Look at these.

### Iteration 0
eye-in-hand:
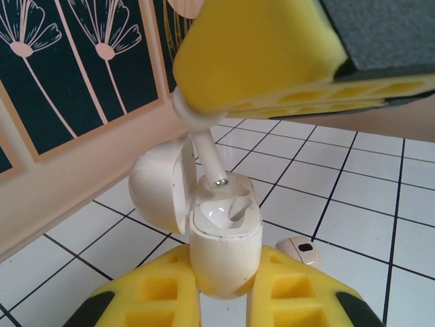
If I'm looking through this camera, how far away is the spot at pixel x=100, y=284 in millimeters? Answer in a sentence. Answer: I'd estimate 364 millimeters.
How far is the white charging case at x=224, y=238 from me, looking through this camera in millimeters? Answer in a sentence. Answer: It's roughly 65 millimeters from the lens.
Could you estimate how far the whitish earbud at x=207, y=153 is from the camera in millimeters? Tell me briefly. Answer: About 76 millimeters from the camera.

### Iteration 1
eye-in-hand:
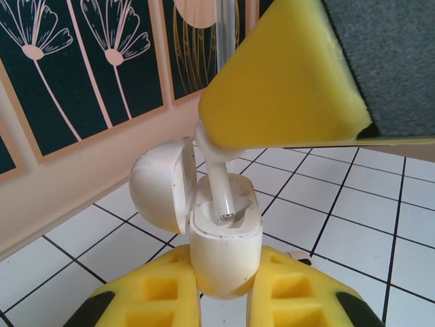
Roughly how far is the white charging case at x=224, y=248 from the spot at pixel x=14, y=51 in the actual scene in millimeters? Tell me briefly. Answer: Around 493 millimeters.
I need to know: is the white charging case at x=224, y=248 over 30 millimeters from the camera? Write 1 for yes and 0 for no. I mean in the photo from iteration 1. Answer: 1
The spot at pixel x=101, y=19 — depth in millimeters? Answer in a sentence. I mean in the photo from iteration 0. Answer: It's 511 millimeters away.
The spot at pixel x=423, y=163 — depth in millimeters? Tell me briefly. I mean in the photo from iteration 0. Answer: About 529 millimeters.
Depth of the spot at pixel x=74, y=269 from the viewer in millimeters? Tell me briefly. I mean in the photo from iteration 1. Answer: About 395 millimeters from the camera.
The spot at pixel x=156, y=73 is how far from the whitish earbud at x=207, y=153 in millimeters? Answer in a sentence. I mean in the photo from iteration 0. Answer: I'd say 636 millimeters.
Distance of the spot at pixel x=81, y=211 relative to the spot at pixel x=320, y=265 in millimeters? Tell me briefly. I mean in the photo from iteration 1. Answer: ~428 millimeters
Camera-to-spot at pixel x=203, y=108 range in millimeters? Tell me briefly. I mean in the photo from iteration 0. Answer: Close to 67 millimeters.
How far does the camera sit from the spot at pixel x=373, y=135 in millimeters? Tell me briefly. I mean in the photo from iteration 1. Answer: Somewhere near 52 millimeters.
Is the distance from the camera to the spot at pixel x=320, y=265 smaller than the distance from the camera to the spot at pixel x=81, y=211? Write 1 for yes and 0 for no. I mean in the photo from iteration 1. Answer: 1
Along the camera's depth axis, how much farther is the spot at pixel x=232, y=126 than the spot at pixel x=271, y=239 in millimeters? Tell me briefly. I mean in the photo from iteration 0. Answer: Just about 359 millimeters.
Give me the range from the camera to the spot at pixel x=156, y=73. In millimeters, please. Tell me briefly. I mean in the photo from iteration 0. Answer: Close to 654 millimeters.
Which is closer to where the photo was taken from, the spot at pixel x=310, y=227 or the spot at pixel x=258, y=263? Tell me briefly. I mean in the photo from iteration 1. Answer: Closer: the spot at pixel x=258, y=263
